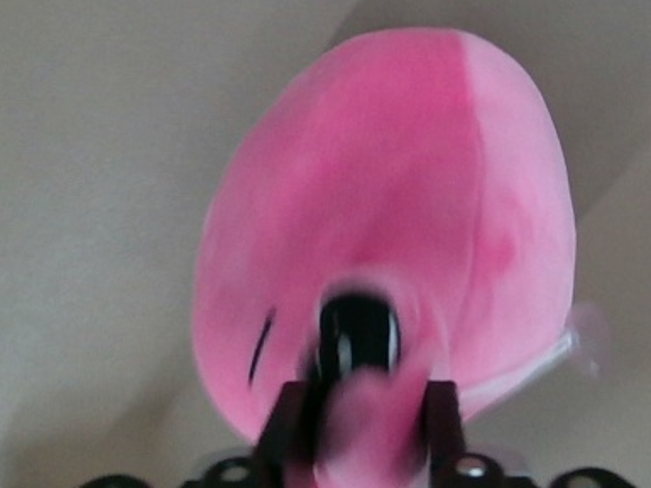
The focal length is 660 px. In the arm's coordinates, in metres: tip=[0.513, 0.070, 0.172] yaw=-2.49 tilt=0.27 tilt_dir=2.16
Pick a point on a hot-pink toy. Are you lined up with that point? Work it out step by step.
Hot-pink toy: at (391, 238)
Spot straight below the gripper: (368, 416)
Offset right in the image ~ 0.005 m
Offset up in the image ~ 0.023 m
Image right, in the arm's axes = (cos(yaw), sin(yaw)) = (cos(-2.49), sin(-2.49)) = (-0.795, -0.606)
Image up, in the arm's axes = (-sin(yaw), cos(yaw)) = (0.606, -0.795)
Move = offset right * image right + offset up * image up = 0.005 * (-0.795, -0.606) + 0.023 * (0.606, -0.795) = (0.010, -0.021) m
Goal = tip + move = (0.513, 0.070) + (0.010, -0.021) = (0.523, 0.049) m
Distance to move = sqrt(0.010**2 + (-0.021)**2) = 0.023 m
Lined up (within 0.02 m)? 0.023 >= 0.02, so no
